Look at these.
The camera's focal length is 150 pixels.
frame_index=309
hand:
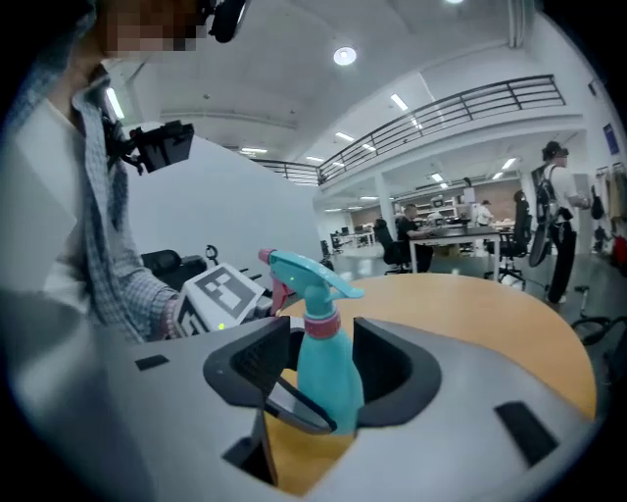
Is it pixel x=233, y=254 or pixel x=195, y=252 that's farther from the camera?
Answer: The farther one is pixel x=233, y=254.
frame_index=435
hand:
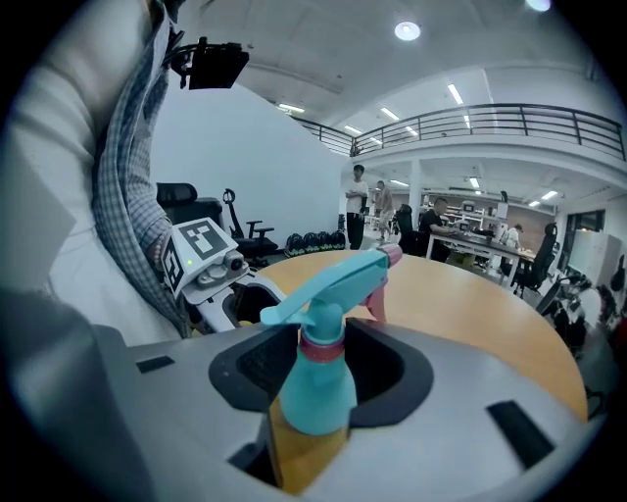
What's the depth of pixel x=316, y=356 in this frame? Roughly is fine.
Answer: Looks like 0.1 m.
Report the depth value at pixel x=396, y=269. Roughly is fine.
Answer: Estimated at 0.6 m.
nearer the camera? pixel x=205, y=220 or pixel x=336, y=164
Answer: Pixel x=205, y=220 is nearer.
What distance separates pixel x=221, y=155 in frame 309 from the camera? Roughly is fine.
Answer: Around 1.9 m.
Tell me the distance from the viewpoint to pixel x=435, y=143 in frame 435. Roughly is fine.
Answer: Roughly 2.3 m.
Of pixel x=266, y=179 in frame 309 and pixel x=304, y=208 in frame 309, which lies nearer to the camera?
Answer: Pixel x=266, y=179 in frame 309 is closest.
